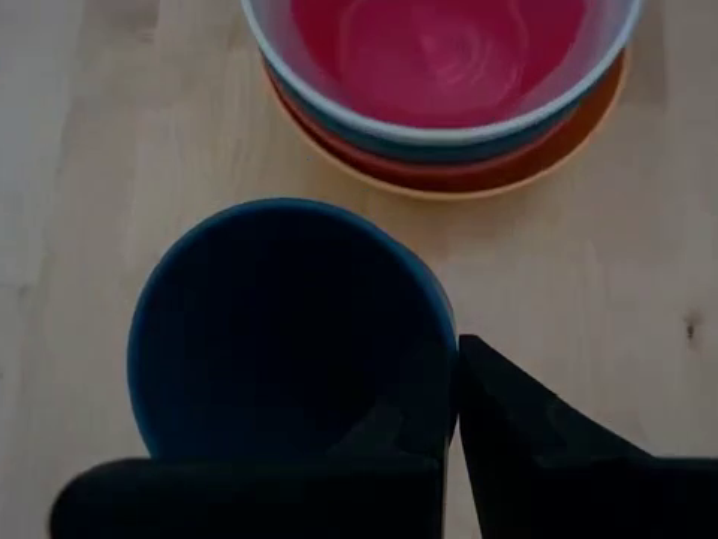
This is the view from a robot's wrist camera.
Estimate depth: the dark-blue cup seen at <287, 337>. (in cm)
15 centimeters
Q: distance between the spot at pixel <51, 136> and the dark-blue cup seen at <287, 337> (cm)?
22 centimeters
I'd like the distance from the camera to the spot at pixel <51, 136>. (in cm)
28 centimeters
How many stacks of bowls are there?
There is one stack of bowls.
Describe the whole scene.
A dark-blue round container sits by black gripper fingers at the bottom of a dim view over a pale wooden surface. Above it is a stack of nested bowls or cups, the top one pink inside with a pale rim, with blue, red and orange ones beneath. The stack is partly cut off by the top edge of the photo.
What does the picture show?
It shows a robot gripper at a dark-blue cup on a light wooden surface, near a stack of colourful bowls or cups.
Who's closer to the camera, the spot at pixel <208, 397> or the spot at pixel <337, 199>?
the spot at pixel <208, 397>
